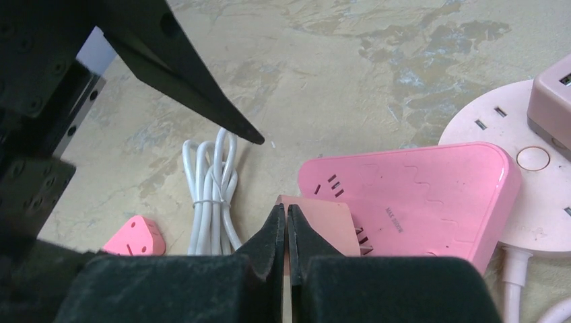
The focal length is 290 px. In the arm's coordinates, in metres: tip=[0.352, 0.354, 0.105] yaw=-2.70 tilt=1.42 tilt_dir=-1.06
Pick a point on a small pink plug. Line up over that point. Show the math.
Small pink plug: at (137, 240)
Where the gripper would land: (335, 260)
Offset right in the picture ≈ -0.187 m
Offset up in the picture ≈ 0.034 m
Picture right, in the arm's axes = (cos(yaw), sin(yaw)) = (cos(-2.70), sin(-2.70)) = (-0.904, -0.427)
Picture up, in the arm's axes = (-sin(yaw), cos(yaw)) = (0.427, -0.904)
Move = offset right × picture right + offset up × picture up = -0.187 × (-0.904, -0.427) + 0.034 × (0.427, -0.904) = (0.184, 0.049) m
Target = tip + move = (0.352, 0.354) + (0.184, 0.049) = (0.536, 0.403) m
Distance to move = √(0.184² + 0.049²) = 0.190 m
Lined up to begin with (within 0.02 m)? 0.190 ≥ 0.02, so no
